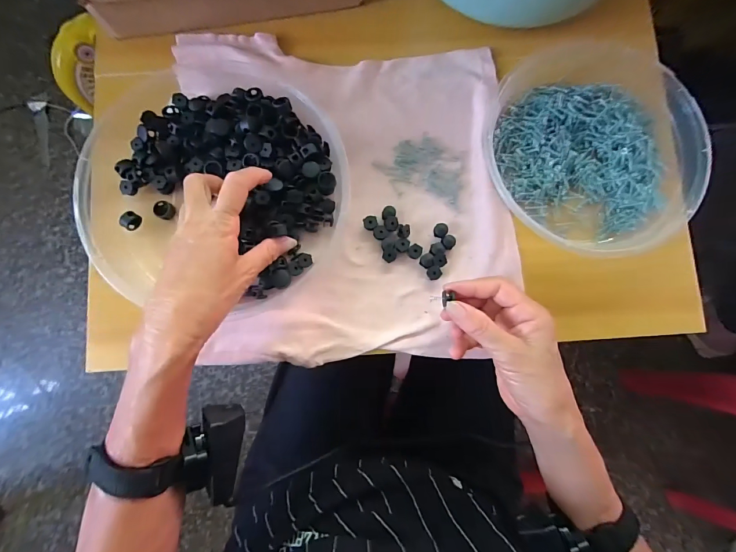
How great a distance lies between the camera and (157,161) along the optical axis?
32.7 cm

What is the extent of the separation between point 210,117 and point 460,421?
46.5 cm

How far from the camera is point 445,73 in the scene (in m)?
0.358

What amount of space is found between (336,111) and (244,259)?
7.18 inches

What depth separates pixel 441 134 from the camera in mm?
352

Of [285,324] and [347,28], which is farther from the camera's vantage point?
[347,28]

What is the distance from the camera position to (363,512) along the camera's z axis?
1.097 feet

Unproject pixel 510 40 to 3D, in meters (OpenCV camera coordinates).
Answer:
(0.151, -0.250, 0.366)

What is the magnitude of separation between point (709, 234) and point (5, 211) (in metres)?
1.870

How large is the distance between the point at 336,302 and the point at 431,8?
1.113 ft

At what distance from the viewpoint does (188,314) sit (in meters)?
0.235

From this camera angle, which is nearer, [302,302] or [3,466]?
[302,302]

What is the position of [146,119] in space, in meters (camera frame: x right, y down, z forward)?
(-0.209, -0.148, 0.326)

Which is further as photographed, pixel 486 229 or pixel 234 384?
pixel 234 384

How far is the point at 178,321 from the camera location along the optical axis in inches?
9.14

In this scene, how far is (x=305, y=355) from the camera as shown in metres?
0.317

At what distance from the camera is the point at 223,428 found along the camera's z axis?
0.271m

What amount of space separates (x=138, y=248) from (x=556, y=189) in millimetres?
414

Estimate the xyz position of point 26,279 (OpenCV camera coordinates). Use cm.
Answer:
(-82.5, 0.9, 83.4)

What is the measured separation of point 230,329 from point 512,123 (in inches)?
13.30

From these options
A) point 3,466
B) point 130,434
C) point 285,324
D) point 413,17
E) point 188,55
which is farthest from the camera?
point 3,466

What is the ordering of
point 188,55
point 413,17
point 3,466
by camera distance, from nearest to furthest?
point 188,55 → point 413,17 → point 3,466

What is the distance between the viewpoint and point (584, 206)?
343 mm
